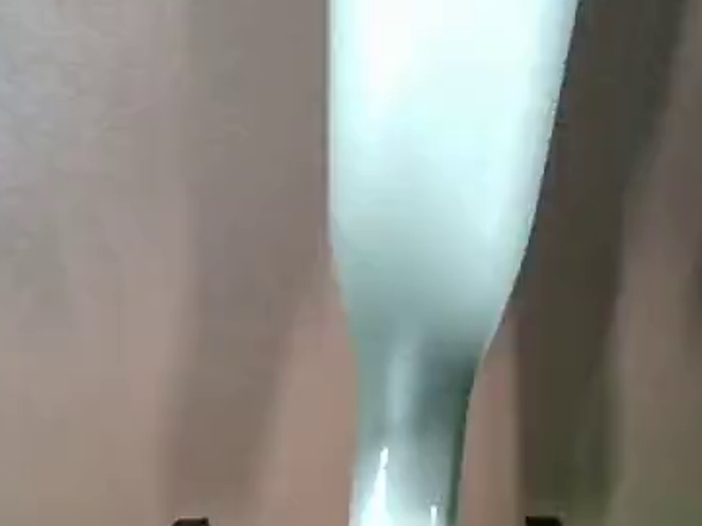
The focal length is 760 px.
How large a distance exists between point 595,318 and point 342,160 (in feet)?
0.337

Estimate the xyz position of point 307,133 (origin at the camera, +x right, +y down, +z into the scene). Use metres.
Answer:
(-0.010, -0.031, 0.184)

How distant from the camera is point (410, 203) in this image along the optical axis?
132 millimetres

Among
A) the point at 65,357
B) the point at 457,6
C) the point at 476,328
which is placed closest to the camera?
the point at 457,6

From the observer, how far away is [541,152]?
0.134 m

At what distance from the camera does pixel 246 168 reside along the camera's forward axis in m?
0.191

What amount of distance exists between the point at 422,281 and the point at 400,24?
45mm

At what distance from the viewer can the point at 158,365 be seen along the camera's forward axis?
0.225 meters

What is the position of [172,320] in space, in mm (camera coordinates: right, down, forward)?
(-50, 16, 216)

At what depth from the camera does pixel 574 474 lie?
0.770 ft

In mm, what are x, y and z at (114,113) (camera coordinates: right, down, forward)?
(-56, -36, 186)

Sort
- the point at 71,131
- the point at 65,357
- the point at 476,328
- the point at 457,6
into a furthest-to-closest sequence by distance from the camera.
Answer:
1. the point at 65,357
2. the point at 71,131
3. the point at 476,328
4. the point at 457,6

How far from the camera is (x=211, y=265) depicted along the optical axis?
206 millimetres

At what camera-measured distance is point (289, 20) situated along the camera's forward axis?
0.171 m

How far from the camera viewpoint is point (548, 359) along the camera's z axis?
0.698ft

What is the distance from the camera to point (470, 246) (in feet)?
0.440

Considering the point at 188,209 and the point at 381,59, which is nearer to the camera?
the point at 381,59

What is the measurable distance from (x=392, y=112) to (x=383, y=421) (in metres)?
0.059

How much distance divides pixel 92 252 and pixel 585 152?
5.14 inches

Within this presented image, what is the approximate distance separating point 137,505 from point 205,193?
12.1 cm

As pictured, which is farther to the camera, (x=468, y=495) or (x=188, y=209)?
(x=468, y=495)

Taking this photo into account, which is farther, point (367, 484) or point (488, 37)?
point (367, 484)

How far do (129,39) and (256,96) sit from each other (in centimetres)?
3.1
